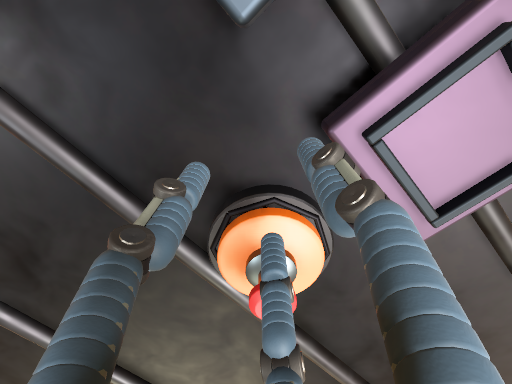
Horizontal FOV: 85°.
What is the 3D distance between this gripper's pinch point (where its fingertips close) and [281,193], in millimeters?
75

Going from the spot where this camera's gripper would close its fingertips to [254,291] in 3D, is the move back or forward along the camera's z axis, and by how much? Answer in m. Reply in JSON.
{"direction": "forward", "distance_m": 0.038}

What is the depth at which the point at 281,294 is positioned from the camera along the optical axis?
144 mm

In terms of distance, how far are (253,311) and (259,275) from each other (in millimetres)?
30

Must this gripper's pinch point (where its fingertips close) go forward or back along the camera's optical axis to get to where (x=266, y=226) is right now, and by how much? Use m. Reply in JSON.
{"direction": "forward", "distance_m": 0.064}

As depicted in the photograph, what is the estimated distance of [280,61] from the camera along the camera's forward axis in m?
0.208

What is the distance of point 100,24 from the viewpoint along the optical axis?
0.653 feet

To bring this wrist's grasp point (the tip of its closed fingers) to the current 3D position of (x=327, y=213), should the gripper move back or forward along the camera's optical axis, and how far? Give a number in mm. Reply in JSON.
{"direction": "back", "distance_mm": 71}

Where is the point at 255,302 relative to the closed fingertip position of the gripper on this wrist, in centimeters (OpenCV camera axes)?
(-0.3, 7.5, 3.6)

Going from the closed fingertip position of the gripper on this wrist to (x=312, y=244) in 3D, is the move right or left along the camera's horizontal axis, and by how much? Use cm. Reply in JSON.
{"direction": "right", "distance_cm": 4.6}

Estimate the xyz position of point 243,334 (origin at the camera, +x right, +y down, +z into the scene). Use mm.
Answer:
(-15, 176, 347)

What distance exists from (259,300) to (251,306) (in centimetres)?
1.1

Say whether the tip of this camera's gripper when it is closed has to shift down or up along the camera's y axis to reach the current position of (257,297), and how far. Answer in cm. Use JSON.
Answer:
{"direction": "down", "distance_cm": 7.1}

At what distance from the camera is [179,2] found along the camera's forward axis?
192mm

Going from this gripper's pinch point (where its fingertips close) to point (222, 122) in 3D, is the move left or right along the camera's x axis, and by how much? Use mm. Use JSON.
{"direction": "left", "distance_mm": 29}

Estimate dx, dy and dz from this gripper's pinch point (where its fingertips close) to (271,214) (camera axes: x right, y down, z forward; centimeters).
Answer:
(1.0, 1.4, 6.4)

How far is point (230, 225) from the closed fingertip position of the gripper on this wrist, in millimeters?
85

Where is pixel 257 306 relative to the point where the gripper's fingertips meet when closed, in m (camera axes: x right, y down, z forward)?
(-0.001, 0.078, 0.036)

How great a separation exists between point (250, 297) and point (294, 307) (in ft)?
0.109

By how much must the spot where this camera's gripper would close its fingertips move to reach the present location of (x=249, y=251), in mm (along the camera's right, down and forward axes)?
(-8, 46, 73)
